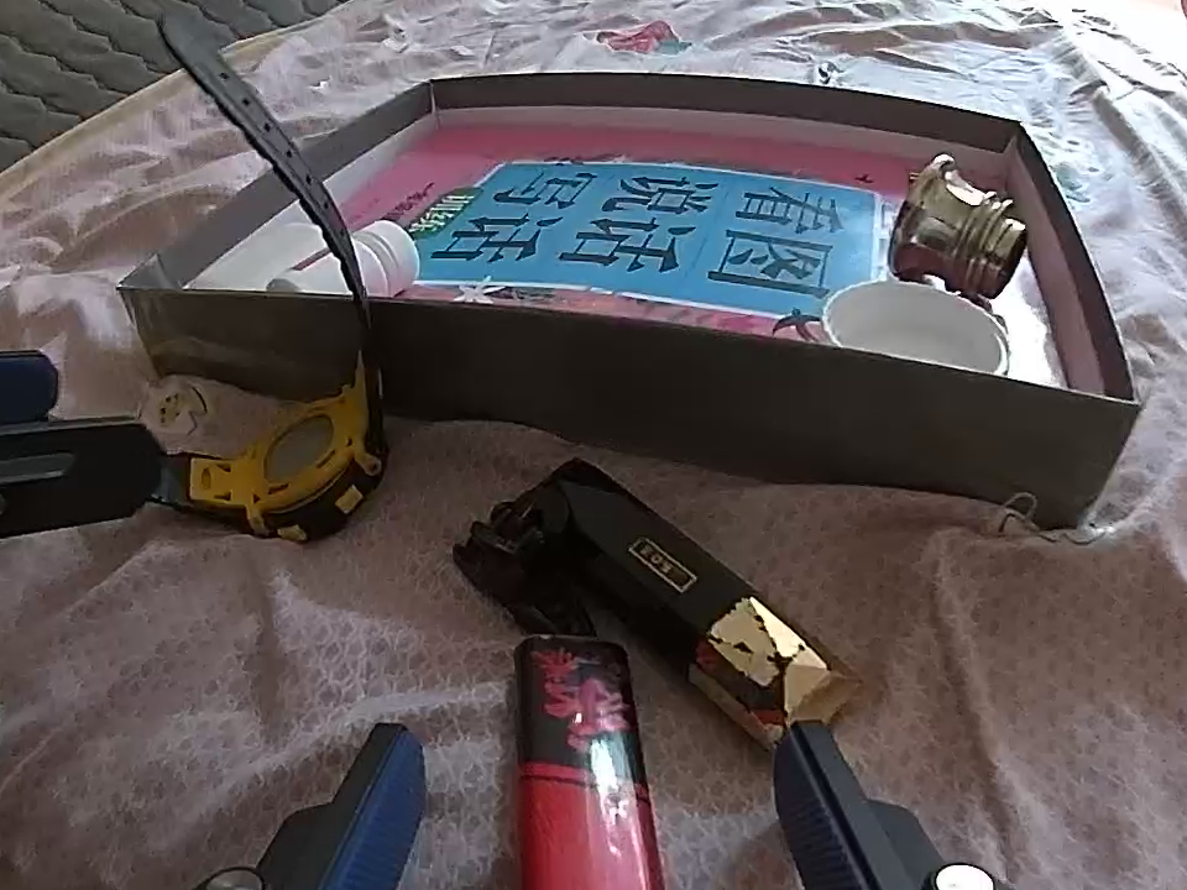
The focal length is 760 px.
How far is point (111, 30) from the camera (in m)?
0.523
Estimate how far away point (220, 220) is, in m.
0.253
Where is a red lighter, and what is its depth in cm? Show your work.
Pixel: (595, 816)
Edge pixels: (517, 840), (656, 835)
Size in the image = √((656 − 517)² + (840 − 835)²) = 139 px
Physical size ≈ 2.2 cm
Depth = focal length × physical size / size in the image = 760 × 2.2 / 139 = 12.0 cm
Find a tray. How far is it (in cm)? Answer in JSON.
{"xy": [737, 408], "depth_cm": 16.7}
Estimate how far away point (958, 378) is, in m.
0.141
